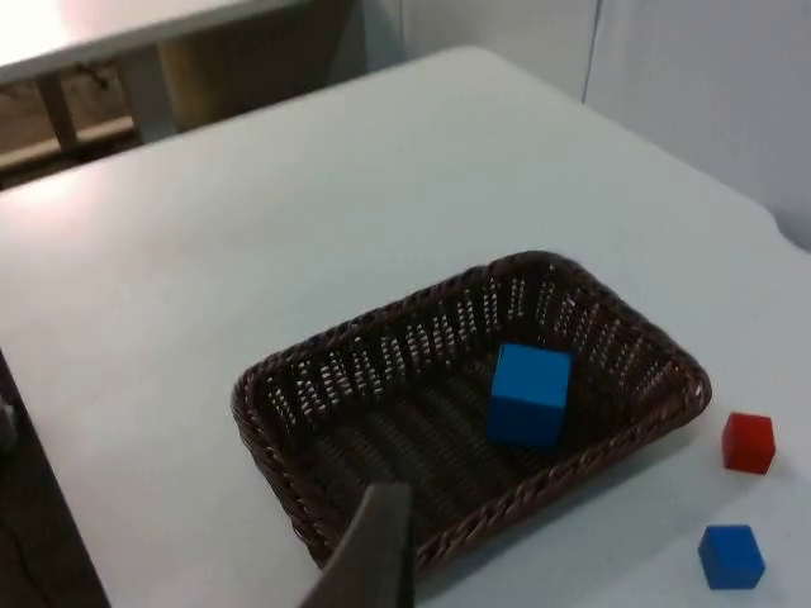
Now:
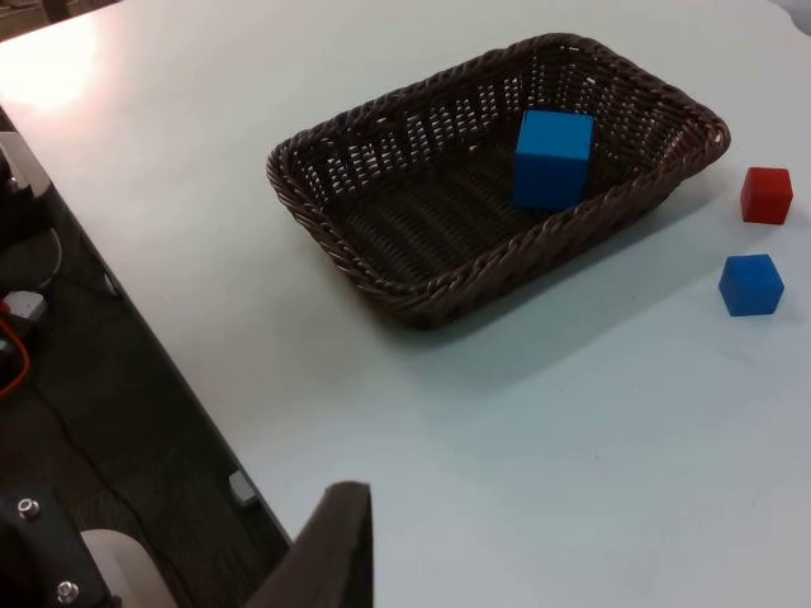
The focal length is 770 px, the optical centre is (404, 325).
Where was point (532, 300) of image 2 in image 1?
[504, 556]
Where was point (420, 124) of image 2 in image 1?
[395, 342]
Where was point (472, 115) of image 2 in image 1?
[449, 331]
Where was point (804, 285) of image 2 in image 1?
[786, 553]
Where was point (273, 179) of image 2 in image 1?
[236, 414]
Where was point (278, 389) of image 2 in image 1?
out of view
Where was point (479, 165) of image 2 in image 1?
[456, 383]
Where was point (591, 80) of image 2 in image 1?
[570, 301]
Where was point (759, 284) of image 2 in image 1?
[740, 561]
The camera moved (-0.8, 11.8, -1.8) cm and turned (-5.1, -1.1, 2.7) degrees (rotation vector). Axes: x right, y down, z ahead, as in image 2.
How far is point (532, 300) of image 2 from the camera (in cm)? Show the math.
Same point in image 1: (504, 556)
Lens distortion: small
With the camera's turn undone = (504, 556) rotated by (5.1, 1.1, -2.7) degrees = (526, 478)
Shift in y = 478 - 300 = 178 px
Pixels from centre = 478 - 325 = 153 px
Depth = (focal length * move down - pixels from centre * move ahead) / shift = (770 * 11.8 - 153 * (-1.8)) / 178 = (9086 - (-275.4)) / 178 = 9361.4 / 178 = 52.6 cm
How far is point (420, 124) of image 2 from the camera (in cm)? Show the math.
Same point in image 1: (395, 342)
Lens distortion: small
With the camera's turn undone = (395, 342) rotated by (5.1, 1.1, -2.7) degrees = (409, 273)
Shift in y = 273 - 124 = 149 px
Pixels from centre = 273 - 325 = -52 px
Depth = (focal length * move down - pixels from centre * move ahead) / shift = (770 * 11.8 - (-52) * (-1.8)) / 149 = (9086 - 93.6) / 149 = 8992.4 / 149 = 60.4 cm
